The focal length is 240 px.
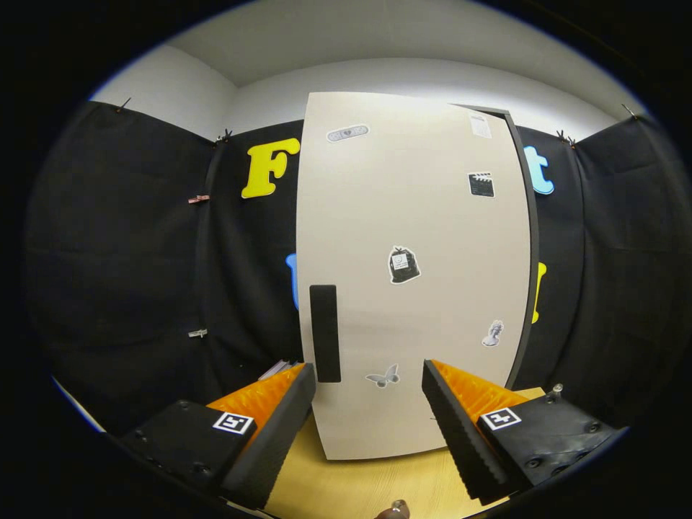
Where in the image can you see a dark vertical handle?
(324, 334)

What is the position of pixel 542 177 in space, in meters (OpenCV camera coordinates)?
(0.873, -0.446, 0.731)

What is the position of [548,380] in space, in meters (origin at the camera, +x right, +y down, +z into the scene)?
(1.045, 0.724, 0.716)

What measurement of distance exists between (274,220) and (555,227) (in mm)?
1253

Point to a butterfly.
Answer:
(382, 380)

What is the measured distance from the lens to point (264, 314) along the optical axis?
974mm

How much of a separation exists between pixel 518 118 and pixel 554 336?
1.274 meters

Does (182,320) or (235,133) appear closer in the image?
(182,320)

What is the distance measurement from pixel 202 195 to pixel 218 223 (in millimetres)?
229

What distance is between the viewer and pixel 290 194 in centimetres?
98.1

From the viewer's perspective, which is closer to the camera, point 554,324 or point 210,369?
point 554,324

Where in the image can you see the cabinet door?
[414, 274]

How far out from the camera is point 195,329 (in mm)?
923

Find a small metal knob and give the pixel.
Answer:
[556,393]

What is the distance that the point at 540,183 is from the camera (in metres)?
0.737

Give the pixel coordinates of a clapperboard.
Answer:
(481,184)

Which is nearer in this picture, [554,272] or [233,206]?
[554,272]

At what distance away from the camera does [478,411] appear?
7.2cm

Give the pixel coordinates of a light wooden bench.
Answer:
(361, 483)

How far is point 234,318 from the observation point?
99.7cm

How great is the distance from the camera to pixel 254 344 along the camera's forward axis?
0.998m

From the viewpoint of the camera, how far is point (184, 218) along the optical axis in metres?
0.946

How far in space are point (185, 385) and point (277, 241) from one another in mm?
925
